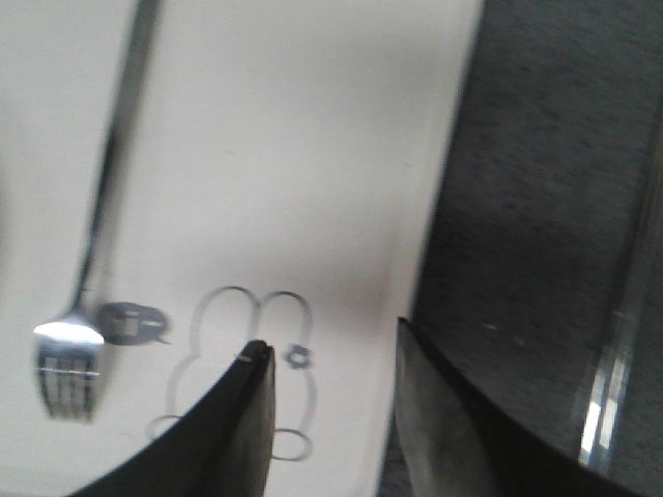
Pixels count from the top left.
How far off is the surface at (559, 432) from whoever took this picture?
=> 220 mm.
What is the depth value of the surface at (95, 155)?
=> 210 mm.
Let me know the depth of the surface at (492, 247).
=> 218 mm.
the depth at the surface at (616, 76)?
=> 218 mm.
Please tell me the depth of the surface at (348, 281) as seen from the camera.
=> 214 mm.
